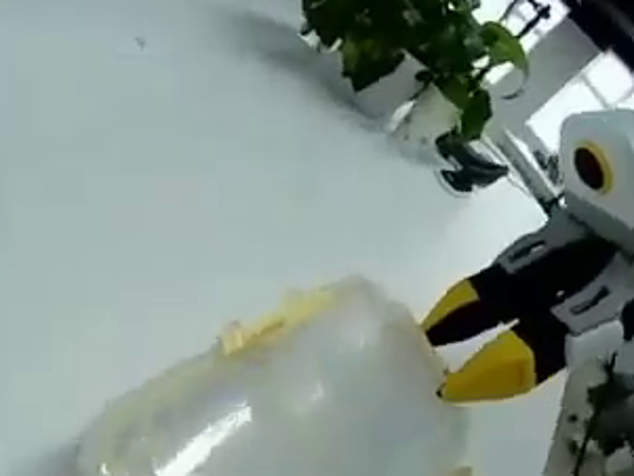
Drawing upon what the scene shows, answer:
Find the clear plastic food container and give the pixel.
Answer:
[276,455]

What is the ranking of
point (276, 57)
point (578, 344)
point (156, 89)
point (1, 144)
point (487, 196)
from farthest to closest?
point (487, 196)
point (276, 57)
point (156, 89)
point (1, 144)
point (578, 344)

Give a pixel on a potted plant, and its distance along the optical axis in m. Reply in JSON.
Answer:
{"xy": [413, 11], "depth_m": 0.536}

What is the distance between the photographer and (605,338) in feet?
0.582

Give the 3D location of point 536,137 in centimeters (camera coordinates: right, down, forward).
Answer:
(267.0, -133.0, 489.5)

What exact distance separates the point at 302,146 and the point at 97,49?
0.224 metres

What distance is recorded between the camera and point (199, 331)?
22.6 centimetres

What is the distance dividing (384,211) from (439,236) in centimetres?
10.6

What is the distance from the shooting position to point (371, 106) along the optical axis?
68.1cm

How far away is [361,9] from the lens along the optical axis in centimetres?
58.1

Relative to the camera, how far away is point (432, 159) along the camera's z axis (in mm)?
786

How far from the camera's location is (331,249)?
0.363 meters

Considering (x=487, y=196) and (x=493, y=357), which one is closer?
(x=493, y=357)

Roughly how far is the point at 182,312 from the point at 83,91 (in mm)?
205

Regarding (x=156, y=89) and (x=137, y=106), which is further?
(x=156, y=89)

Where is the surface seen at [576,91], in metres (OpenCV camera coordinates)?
(3.172, -1.936, 4.573)

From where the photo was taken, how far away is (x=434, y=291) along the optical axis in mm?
446

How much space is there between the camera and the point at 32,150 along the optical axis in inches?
9.22

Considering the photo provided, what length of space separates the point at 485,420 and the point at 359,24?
0.526 metres
